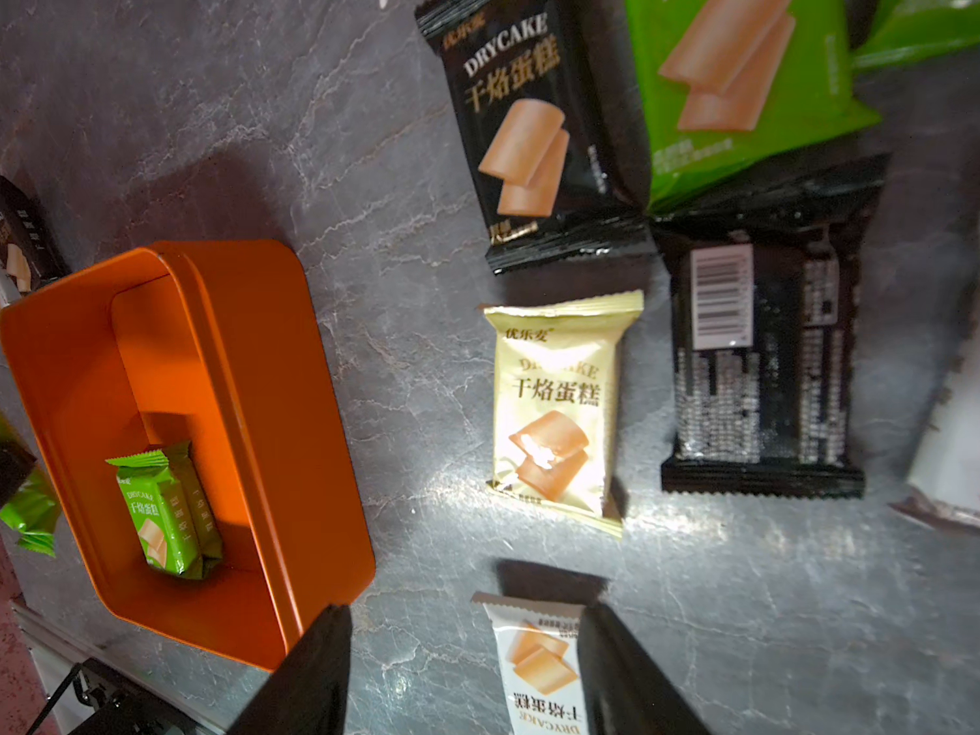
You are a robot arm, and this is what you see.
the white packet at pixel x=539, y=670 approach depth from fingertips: 5.6 cm.
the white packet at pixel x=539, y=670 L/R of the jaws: Right.
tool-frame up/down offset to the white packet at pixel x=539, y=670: 10.0 cm down.
